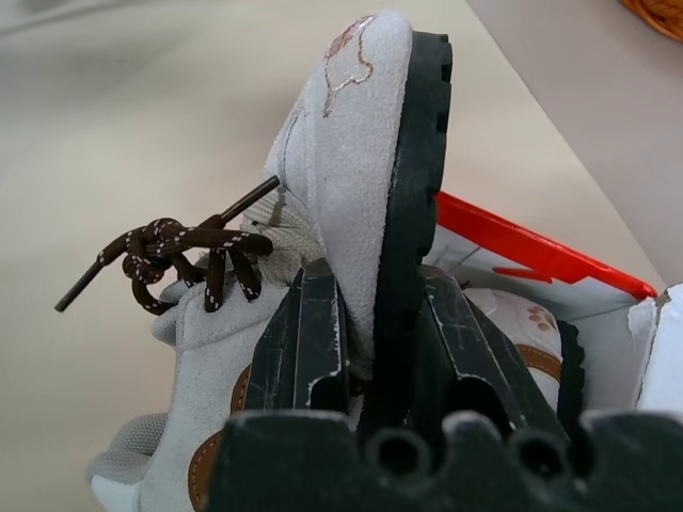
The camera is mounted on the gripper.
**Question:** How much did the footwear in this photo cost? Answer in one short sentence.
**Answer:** The photo can't tell us what it cost.

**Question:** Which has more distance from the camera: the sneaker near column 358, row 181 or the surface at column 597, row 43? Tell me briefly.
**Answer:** The surface at column 597, row 43 is farther.

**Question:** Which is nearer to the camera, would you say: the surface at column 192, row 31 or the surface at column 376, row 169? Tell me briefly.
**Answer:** It's the surface at column 376, row 169.

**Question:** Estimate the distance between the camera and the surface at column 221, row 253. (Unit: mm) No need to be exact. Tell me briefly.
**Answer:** Close to 107 mm.

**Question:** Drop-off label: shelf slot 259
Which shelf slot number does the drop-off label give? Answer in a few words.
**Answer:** Slot 259

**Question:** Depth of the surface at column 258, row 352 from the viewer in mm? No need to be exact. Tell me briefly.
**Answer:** About 71 mm from the camera.

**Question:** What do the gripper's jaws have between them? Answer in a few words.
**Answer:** A pale suede shoe

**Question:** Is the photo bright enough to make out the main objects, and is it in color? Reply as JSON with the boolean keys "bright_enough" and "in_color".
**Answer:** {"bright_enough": true, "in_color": true}

